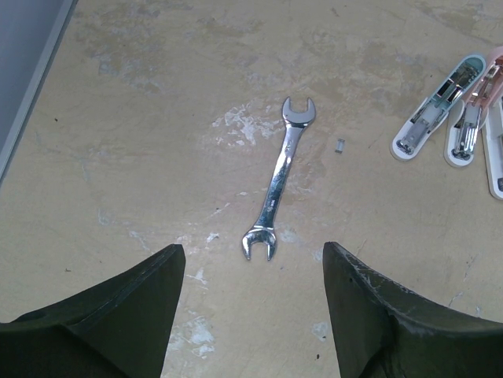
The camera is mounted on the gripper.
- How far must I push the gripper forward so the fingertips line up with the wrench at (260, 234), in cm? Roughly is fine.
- approximately 11 centimeters
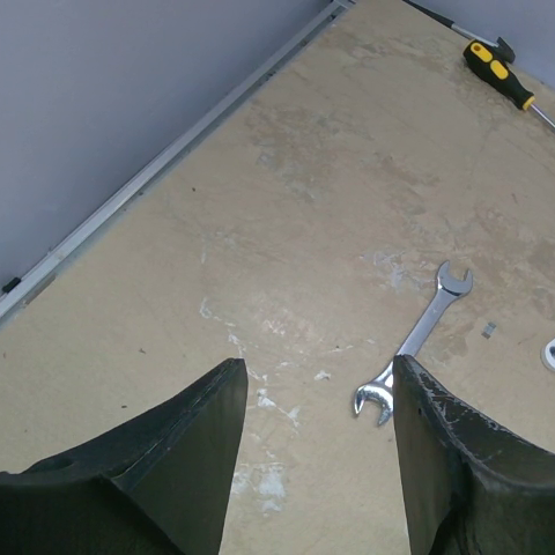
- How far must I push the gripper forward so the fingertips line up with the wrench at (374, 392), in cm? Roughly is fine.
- approximately 12 centimeters
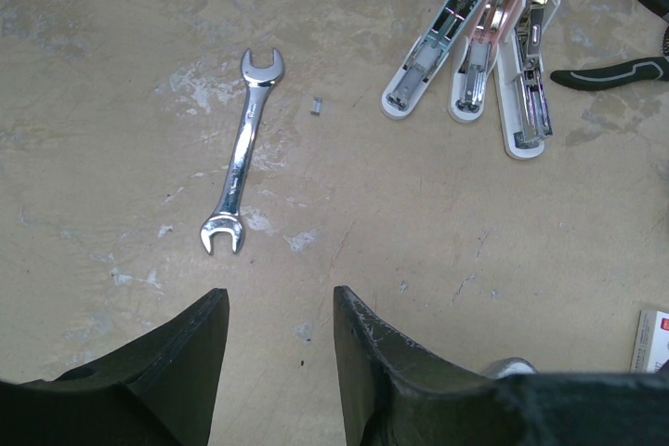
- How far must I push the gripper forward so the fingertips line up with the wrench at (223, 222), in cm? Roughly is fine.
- approximately 13 centimeters
